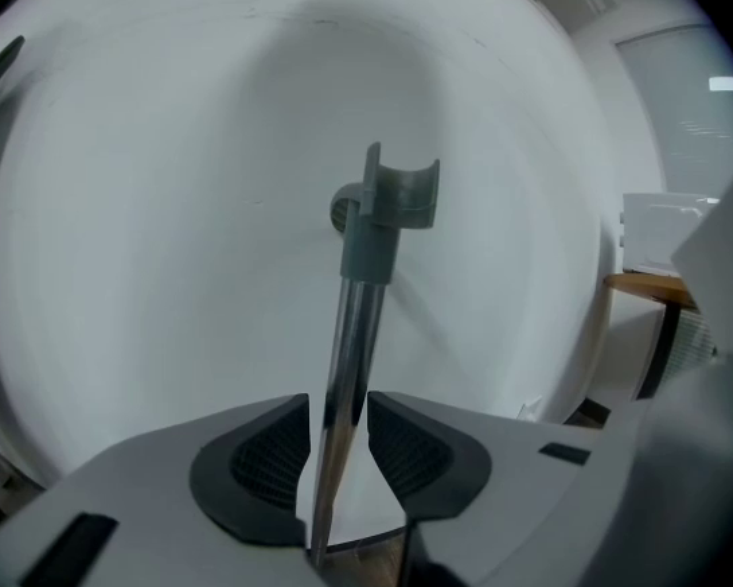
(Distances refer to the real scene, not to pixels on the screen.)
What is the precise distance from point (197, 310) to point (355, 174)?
165mm

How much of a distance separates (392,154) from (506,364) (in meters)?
0.319

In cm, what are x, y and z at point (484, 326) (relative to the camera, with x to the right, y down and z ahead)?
(14.8, 4.0, 23.8)

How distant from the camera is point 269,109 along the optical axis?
115 mm

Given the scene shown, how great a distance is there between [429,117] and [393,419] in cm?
25.0

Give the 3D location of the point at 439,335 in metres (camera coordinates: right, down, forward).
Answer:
(0.077, 0.045, 0.210)

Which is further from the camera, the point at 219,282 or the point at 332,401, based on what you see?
the point at 219,282

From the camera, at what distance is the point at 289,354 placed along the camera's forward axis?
6.09 inches

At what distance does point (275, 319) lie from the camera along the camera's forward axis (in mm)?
146

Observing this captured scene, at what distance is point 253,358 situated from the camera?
0.471ft

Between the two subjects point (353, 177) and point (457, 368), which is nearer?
point (353, 177)

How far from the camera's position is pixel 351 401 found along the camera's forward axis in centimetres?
8.2

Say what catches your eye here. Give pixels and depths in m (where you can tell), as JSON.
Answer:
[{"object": "grey clip", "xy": [400, 194]}, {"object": "dustpan handle", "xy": [351, 342], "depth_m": 0.077}]

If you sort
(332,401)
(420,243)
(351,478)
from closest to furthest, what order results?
(332,401), (420,243), (351,478)

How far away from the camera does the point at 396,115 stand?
0.153 metres

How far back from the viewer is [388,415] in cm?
7.9

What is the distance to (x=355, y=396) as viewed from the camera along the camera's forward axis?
0.268 feet

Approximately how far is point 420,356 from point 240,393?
0.176 metres
